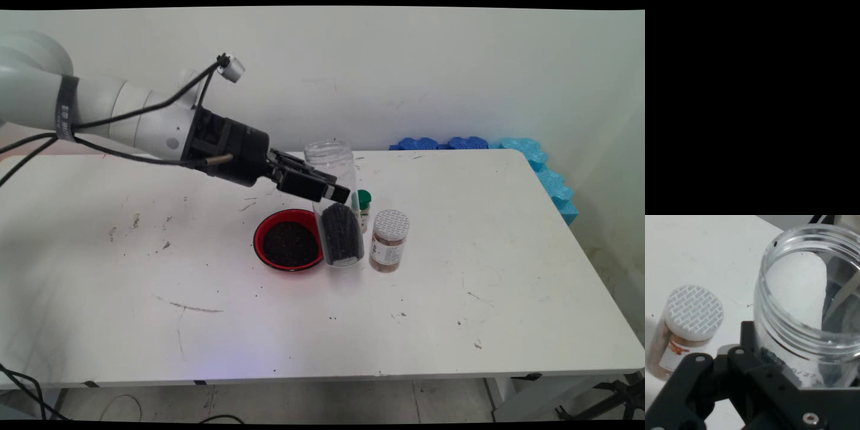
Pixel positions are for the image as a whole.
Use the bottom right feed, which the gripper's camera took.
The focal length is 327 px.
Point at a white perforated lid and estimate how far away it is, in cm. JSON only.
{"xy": [690, 324], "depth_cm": 34.3}
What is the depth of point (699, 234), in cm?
61.4
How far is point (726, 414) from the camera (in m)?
0.423
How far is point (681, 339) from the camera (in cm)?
34.8
